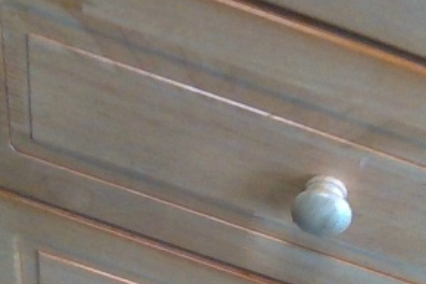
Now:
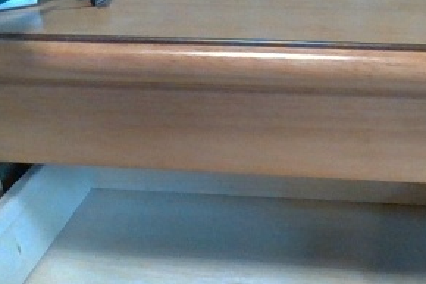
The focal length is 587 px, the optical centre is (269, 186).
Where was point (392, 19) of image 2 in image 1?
out of view
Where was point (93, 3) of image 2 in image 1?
out of view
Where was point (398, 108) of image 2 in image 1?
out of view
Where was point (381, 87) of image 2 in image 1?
out of view
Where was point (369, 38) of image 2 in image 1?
out of view
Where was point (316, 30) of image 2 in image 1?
out of view
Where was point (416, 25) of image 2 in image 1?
out of view
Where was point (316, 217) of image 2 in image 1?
hidden
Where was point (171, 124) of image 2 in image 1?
out of view
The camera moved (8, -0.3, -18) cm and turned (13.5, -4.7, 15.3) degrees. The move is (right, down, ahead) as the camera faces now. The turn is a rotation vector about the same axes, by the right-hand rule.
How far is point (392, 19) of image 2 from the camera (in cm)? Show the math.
Same point in image 1: out of view, so can't triangulate
Depth ≈ 36.8 cm
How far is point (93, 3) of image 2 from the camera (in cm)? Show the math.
Same point in image 1: out of view, so can't triangulate
Depth ≈ 40.1 cm
